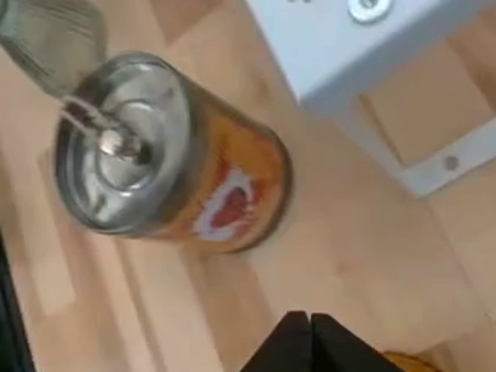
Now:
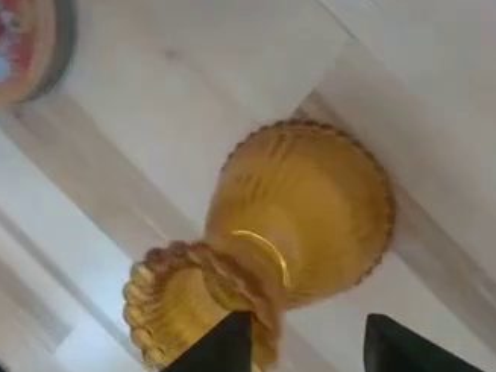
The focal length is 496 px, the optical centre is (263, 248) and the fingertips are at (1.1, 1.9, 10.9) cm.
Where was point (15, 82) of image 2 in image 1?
[226, 244]
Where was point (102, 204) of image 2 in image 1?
[234, 347]
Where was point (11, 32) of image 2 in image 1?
[245, 217]
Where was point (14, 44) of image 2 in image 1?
[242, 224]
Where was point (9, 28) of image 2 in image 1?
[246, 214]
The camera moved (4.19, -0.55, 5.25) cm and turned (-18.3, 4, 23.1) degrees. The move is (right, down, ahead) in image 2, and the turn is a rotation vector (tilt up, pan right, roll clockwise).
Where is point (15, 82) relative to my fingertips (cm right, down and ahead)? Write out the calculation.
Same point in image 1: (226, 244)
Lens distortion: small
With the camera's turn undone = (226, 244) rotated by (18.3, -4, -23.1) degrees = (157, 107)
Parallax in x = 157 − 15 = 142 px
Pixels from centre = 157 − 263 = -106 px
Depth = (focal length × move right − pixels from centre × move ahead) / parallax = (496 × 4.19 − (-106) × 5.25) / 142 = (2078.24 − (-556.5)) / 142 = 2634.74 / 142 = 18.6 cm
Right of the camera = (x − centre x) × depth / focal length = (15 − 263) × 18.6 / 496 = -9.3 cm
Down from the camera = (y − centre y) × depth / focal length = (82 − 248) × 18.6 / 496 = -6.2 cm
Offset = (right, down, depth) − fingertips = (-9.3, -6.2, 18.6) − (1.1, 1.9, 10.9) = (-10.4, -8.1, 7.7) cm
If I closed now, would that point be between the fingertips? no
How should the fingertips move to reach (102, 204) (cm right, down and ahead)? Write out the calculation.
Same point in image 1: (234, 347)
Lens distortion: small
With the camera's turn undone = (234, 347) rotated by (18.3, -4, -23.1) degrees = (210, 202)
Parallax in x = 210 − 102 = 108 px
Pixels from centre = 210 − 263 = -53 px
Depth = (focal length × move right − pixels from centre × move ahead) / parallax = (496 × 4.19 − (-53) × 5.25) / 108 = (2078.24 − (-278.25)) / 108 = 2356.49 / 108 = 21.8 cm
Right of the camera = (x − centre x) × depth / focal length = (102 − 263) × 21.8 / 496 = -7.1 cm
Down from the camera = (y − centre y) × depth / focal length = (204 − 248) × 21.8 / 496 = -1.9 cm
Offset = (right, down, depth) − fingertips = (-7.1, -1.9, 21.8) − (1.1, 1.9, 10.9) = (-8.2, -3.8, 10.9) cm
If I closed now, would that point be between the fingertips? no
